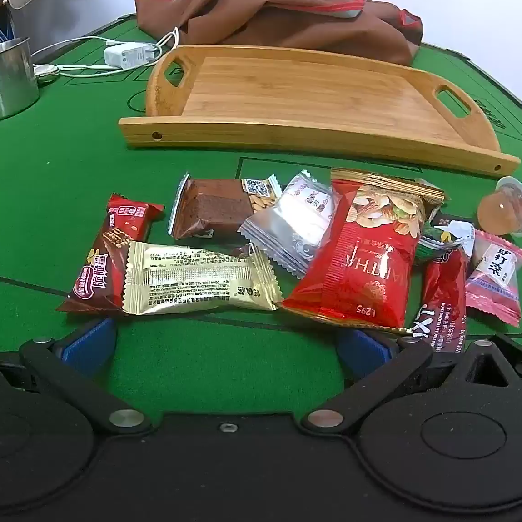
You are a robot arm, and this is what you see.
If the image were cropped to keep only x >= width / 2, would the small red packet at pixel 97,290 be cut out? yes
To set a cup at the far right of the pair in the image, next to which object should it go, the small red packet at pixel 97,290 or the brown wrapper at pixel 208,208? the brown wrapper
